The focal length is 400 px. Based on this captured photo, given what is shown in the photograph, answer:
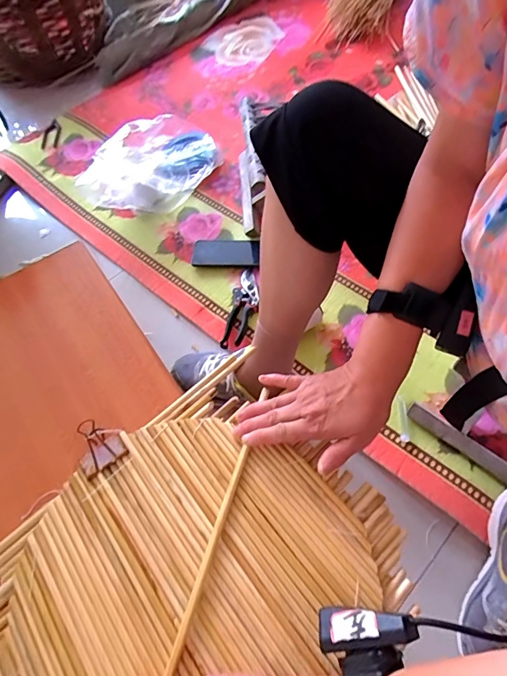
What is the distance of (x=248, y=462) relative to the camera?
0.430 metres

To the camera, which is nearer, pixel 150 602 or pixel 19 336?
pixel 150 602

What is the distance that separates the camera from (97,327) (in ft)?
1.820

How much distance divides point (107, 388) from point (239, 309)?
36.0 centimetres

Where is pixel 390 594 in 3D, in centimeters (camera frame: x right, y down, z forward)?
(13.0, 24.2, 37.6)

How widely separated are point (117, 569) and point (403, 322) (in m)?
0.370

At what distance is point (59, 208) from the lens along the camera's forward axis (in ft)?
3.210

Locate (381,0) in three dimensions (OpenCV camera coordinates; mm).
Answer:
(408, -1081, 1273)

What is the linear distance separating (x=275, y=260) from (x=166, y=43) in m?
1.224

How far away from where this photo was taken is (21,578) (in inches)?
15.23

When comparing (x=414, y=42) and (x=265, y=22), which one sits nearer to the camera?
(x=414, y=42)

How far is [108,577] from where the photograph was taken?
0.384 metres

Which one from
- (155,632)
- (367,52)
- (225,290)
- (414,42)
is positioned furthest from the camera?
(367,52)

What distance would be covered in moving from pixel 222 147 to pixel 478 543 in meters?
1.048

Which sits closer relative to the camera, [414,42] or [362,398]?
[414,42]

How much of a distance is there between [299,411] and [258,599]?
0.178 meters

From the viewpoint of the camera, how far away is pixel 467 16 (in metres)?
0.240

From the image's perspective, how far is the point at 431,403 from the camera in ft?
2.305

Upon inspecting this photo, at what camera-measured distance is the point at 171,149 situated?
1025mm

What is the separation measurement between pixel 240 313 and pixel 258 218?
265mm

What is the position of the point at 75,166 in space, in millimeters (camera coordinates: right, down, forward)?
(-469, -453, 1050)

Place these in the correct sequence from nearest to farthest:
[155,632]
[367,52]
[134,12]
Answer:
[155,632] < [367,52] < [134,12]

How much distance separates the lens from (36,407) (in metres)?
0.498
